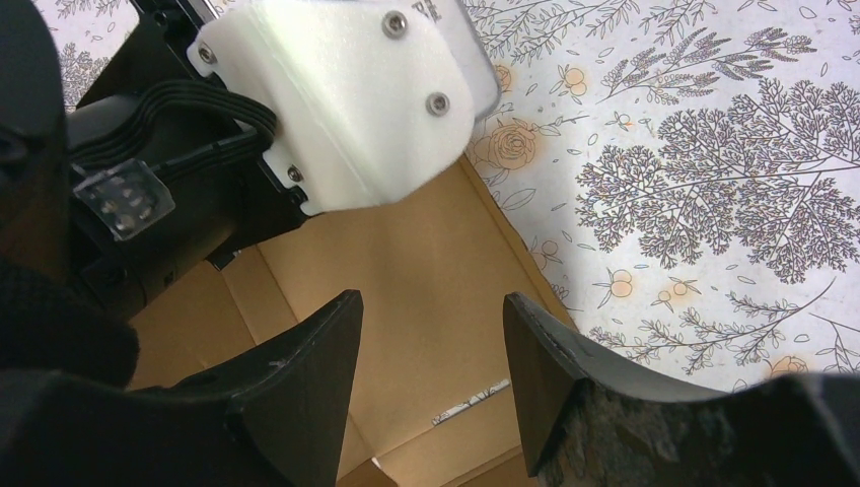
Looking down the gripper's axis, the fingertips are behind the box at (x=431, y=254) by 79 mm.
